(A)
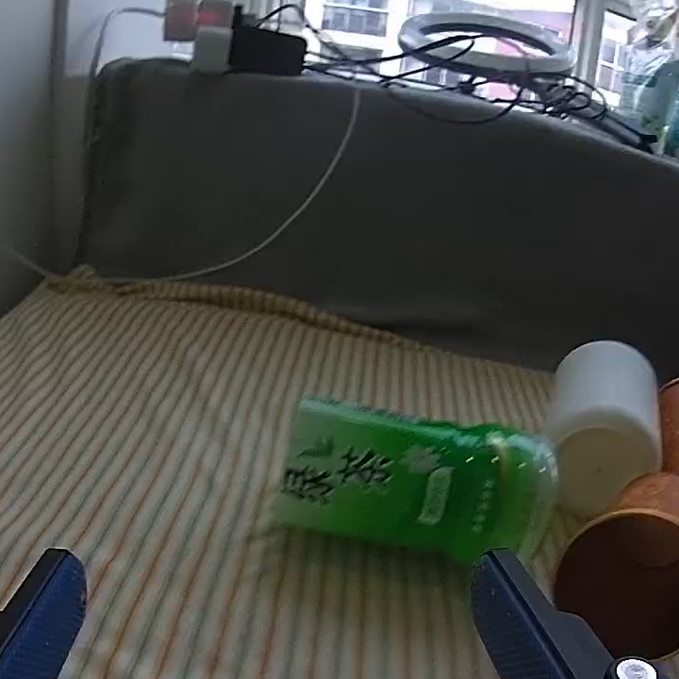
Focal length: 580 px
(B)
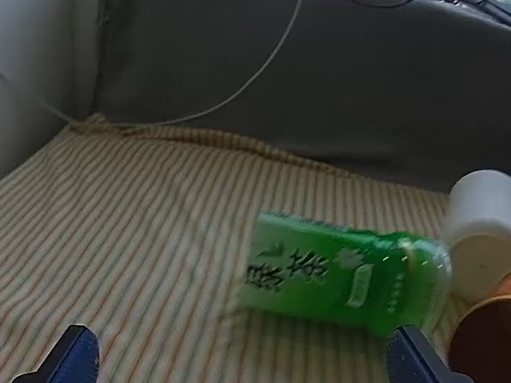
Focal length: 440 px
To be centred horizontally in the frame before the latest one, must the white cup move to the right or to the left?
Left

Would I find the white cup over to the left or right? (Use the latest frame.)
Right

